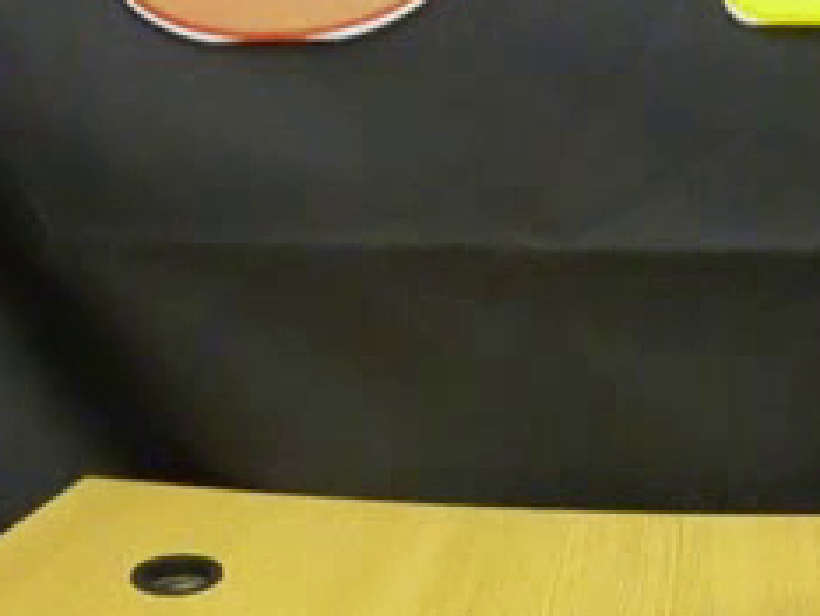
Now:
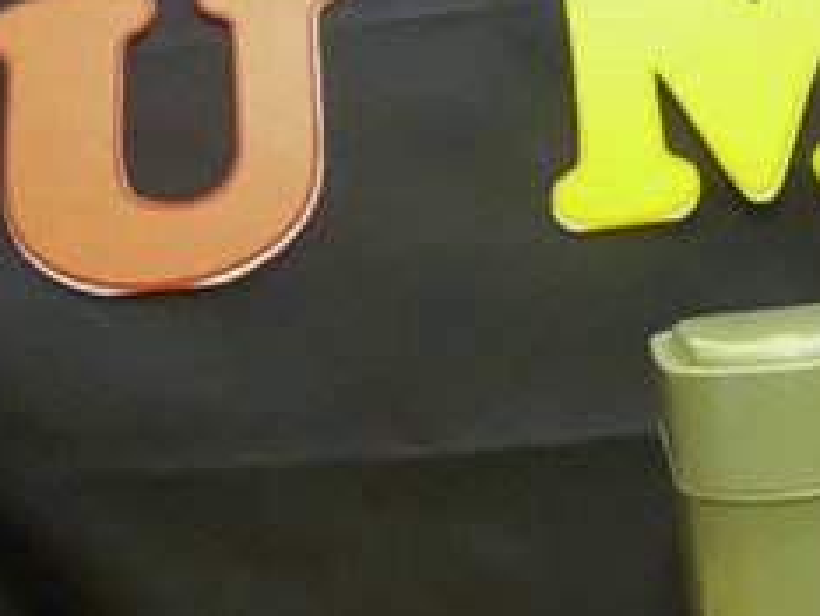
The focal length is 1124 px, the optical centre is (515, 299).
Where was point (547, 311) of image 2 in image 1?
[707, 106]
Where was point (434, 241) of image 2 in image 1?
[587, 17]
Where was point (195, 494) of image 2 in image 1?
[286, 279]
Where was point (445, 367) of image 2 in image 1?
[586, 160]
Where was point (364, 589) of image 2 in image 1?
[462, 398]
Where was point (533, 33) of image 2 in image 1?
out of view
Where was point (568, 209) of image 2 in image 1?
out of view
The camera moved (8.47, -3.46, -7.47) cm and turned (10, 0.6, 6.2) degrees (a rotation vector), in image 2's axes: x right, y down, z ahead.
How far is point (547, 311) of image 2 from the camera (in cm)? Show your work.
Same point in image 1: (707, 106)
Lens distortion: too large to triangulate
Depth ≈ 80.5 cm
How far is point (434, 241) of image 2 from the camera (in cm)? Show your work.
Same point in image 1: (587, 17)
Lens distortion: too large to triangulate
Depth ≈ 81.6 cm
